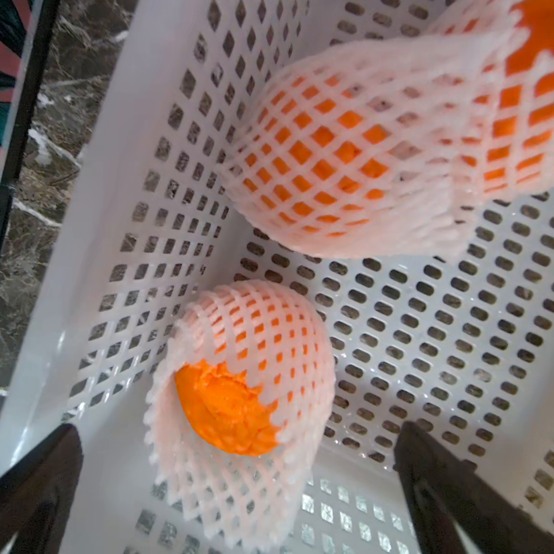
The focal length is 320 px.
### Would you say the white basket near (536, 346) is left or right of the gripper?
Right.

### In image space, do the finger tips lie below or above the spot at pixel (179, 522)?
Above.

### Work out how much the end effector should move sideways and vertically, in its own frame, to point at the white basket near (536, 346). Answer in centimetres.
16.7 cm right and 3.4 cm down.

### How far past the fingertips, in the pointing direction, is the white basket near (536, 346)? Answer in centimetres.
7.6 cm.

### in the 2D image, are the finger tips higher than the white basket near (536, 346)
No.

